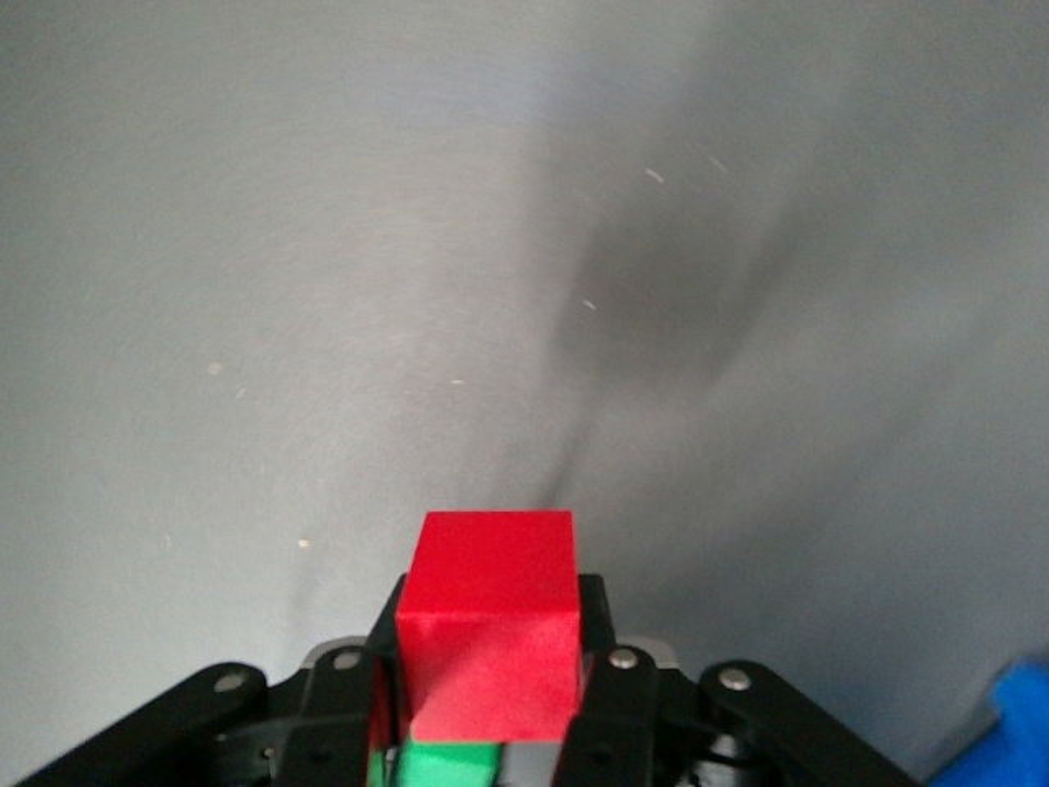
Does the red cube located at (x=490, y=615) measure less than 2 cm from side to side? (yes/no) No.
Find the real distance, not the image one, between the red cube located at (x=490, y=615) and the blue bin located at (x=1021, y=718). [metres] 0.250 m.
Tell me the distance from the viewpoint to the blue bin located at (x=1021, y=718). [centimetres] 24.5 cm.
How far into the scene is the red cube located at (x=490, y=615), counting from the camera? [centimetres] 11.9 cm.
